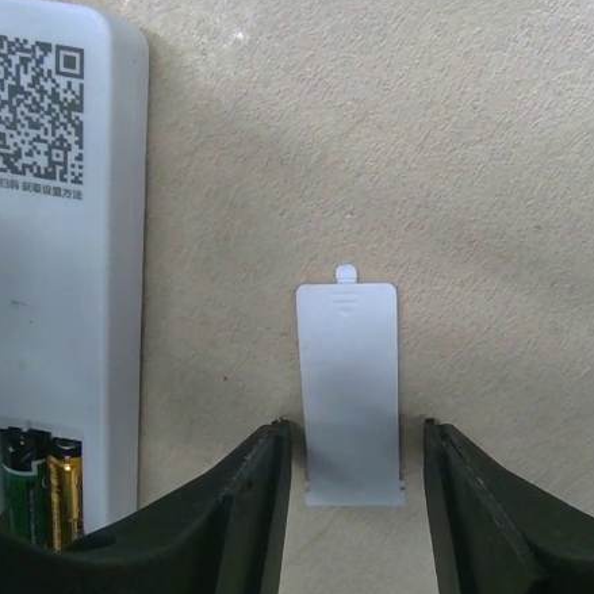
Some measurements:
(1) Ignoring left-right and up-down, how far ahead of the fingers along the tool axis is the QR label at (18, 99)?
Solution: Looks like 2.4cm.
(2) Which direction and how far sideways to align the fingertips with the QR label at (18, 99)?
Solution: My estimate is 6.4cm left.
